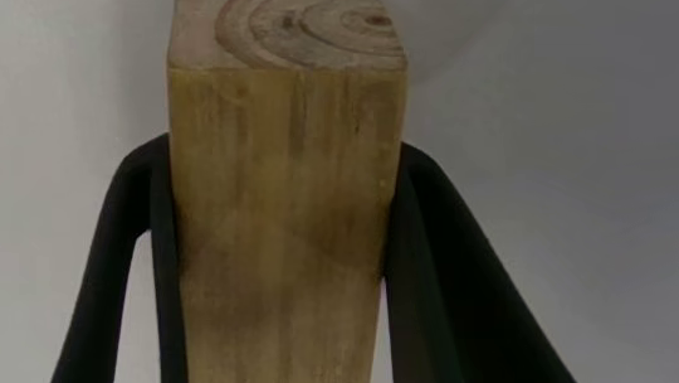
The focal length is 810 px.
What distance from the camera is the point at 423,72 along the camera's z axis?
0.13 m

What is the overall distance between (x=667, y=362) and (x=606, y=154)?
48mm

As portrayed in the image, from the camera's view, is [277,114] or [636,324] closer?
[277,114]

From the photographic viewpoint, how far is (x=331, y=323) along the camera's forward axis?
0.11m

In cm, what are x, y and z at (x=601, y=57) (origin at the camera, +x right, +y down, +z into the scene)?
(3.9, -2.0, 13.1)

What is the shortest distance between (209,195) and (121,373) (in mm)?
85

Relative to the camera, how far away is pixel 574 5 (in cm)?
12.7

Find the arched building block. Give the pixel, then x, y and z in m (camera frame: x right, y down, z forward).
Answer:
(284, 213), at (-0.007, 0.003, 0.102)

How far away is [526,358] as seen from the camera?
0.273 feet

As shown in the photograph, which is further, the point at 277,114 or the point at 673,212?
the point at 673,212

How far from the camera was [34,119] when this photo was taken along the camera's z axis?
5.48 inches

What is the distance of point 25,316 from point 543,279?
104 mm

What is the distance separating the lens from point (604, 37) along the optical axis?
0.13 m

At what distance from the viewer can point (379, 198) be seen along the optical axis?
102 millimetres

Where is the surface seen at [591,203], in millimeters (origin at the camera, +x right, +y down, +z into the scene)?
(42, 2, 145)

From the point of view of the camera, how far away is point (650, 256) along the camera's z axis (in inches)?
5.90
